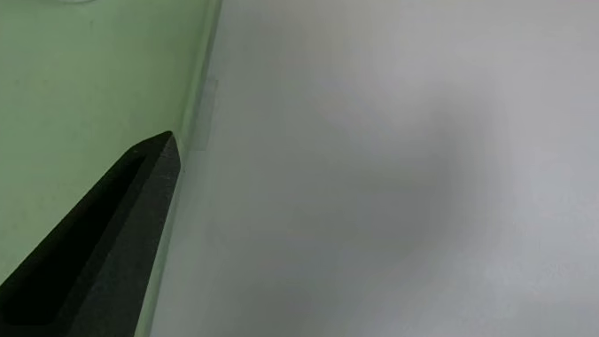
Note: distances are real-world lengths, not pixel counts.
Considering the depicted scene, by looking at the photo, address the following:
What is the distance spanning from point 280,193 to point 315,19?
0.075 metres

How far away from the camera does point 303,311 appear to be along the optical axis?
22.2cm

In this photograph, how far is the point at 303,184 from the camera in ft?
0.756

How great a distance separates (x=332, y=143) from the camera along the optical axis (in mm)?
232

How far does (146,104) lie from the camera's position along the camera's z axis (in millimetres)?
243

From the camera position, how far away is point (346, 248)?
0.735 feet

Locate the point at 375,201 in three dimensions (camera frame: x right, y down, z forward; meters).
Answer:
(0.030, 0.013, 0.226)

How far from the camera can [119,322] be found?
0.297 feet

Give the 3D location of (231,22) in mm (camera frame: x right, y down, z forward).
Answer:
(-28, -61, 247)

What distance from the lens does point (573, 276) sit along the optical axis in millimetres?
212

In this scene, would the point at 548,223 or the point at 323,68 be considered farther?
the point at 323,68

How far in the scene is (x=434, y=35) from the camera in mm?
236

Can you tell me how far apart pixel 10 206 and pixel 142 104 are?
67 mm

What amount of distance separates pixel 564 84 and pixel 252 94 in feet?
0.420

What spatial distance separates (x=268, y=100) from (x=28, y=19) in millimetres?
110

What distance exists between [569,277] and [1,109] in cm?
24.0

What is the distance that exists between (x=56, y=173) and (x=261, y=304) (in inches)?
3.93

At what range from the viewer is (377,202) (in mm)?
226

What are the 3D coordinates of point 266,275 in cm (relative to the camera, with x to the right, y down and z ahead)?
(-1.3, 4.2, 22.6)

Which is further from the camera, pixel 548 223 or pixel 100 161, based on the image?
pixel 100 161
